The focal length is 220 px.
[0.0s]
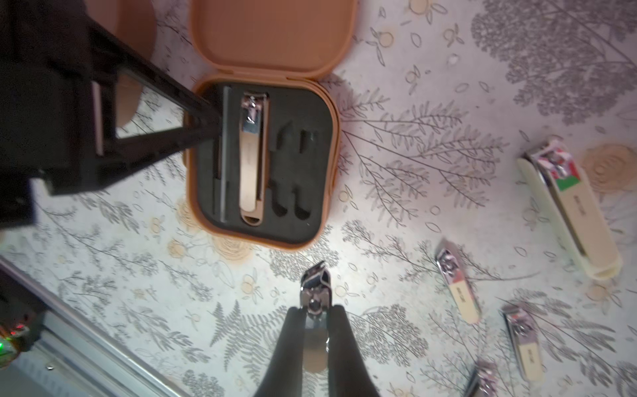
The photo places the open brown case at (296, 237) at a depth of 6.4 in.
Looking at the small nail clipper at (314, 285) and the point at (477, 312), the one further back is the point at (477, 312).
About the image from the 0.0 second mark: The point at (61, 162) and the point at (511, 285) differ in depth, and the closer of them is the point at (61, 162).
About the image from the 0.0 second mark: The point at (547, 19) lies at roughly 4.9 in from the camera.
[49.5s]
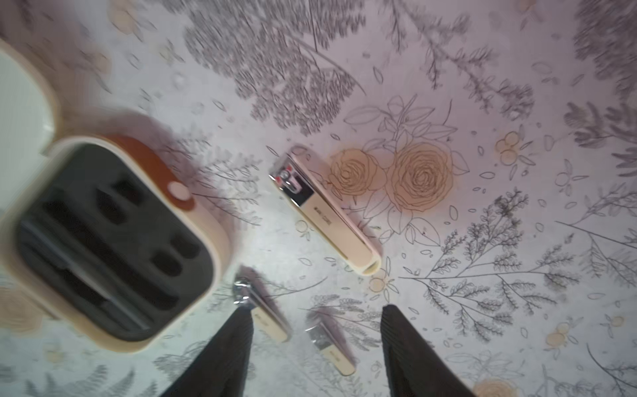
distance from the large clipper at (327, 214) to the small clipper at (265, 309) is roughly 3.0 in
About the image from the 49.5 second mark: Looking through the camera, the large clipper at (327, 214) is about 5.0 in away.
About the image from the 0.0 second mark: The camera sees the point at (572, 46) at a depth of 4.9 in.
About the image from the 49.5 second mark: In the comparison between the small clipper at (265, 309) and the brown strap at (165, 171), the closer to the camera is the brown strap.
